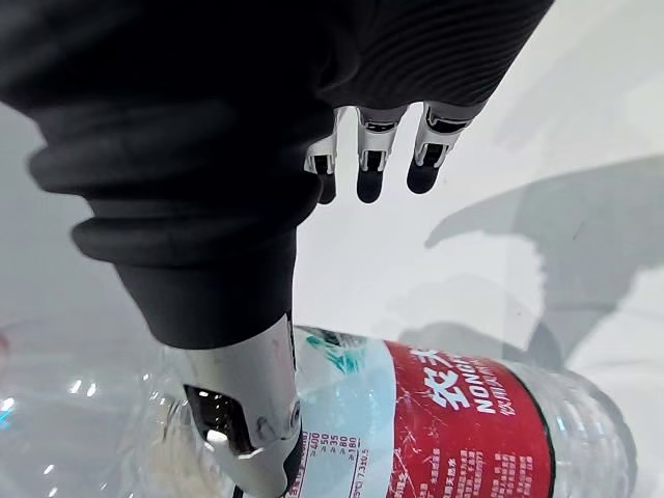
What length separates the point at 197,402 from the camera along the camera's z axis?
0.076 metres

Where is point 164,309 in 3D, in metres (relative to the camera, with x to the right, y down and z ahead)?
(-0.033, 0.010, 0.064)

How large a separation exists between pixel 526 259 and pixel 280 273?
195 millimetres

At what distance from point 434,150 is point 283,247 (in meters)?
0.108

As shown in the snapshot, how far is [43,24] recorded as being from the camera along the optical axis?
3.6 cm

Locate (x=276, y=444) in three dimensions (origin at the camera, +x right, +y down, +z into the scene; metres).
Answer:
(-0.013, 0.052, 0.088)

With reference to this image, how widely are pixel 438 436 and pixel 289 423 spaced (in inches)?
1.82

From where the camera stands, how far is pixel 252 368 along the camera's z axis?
75 mm

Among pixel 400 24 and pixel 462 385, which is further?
pixel 462 385

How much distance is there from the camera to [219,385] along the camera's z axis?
7.3 cm

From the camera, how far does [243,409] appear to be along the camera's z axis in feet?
0.251

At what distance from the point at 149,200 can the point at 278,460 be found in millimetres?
80

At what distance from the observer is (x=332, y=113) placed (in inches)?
2.46

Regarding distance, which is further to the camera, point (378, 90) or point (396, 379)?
point (396, 379)

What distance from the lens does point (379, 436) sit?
3.84 inches

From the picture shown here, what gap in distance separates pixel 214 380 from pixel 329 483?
52mm

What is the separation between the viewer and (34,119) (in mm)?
47

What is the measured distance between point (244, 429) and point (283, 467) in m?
0.024

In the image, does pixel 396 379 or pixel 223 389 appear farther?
pixel 396 379

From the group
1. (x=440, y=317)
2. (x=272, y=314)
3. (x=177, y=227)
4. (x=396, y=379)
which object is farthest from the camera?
(x=440, y=317)

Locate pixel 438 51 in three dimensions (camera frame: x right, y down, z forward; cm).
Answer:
(2.3, -4.2, 6.3)

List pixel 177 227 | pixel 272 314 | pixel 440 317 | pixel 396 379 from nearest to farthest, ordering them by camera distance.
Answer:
pixel 177 227
pixel 272 314
pixel 396 379
pixel 440 317

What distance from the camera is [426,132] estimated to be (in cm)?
13.4
